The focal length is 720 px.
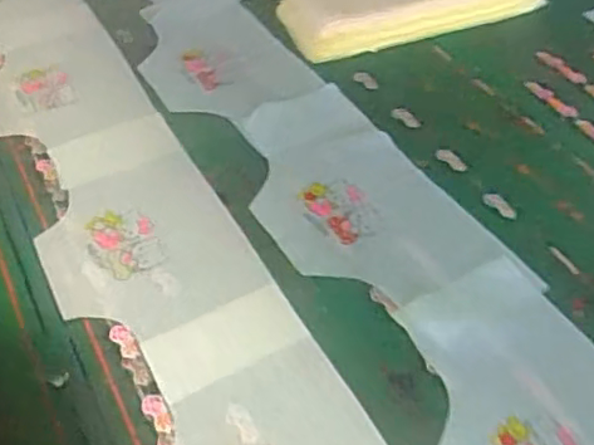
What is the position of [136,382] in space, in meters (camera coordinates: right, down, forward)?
(-0.123, 0.122, 0.558)

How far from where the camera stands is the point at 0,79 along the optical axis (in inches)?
33.32

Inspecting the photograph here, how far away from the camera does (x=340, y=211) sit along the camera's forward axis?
2.215ft

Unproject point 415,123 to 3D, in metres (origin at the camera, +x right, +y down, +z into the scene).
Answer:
(0.125, -0.105, 0.766)

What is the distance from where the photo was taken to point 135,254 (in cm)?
64.3

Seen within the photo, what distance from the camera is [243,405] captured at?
0.539m

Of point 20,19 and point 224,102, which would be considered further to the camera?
point 20,19

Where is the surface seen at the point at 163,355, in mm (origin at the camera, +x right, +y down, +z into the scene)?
(-104, 104, 572)

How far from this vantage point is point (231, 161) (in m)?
0.723

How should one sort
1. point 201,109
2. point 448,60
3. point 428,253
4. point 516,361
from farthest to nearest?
point 448,60 → point 201,109 → point 428,253 → point 516,361

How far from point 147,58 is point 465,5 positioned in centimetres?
39.8

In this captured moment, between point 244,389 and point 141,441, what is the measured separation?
0.082 meters

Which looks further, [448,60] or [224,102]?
[448,60]

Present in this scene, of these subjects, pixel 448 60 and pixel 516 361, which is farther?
pixel 448 60

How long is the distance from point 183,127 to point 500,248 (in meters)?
0.352

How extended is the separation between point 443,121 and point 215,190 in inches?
9.97

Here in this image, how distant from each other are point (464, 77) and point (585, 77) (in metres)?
0.136

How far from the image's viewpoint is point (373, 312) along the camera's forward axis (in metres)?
0.600

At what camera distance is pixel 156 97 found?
812 mm

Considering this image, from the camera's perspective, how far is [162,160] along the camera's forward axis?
0.724 metres

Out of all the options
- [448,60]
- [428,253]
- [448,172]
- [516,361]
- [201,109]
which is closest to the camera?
[516,361]

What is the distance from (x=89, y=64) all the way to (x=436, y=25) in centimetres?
42.8

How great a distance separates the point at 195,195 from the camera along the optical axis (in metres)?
0.691
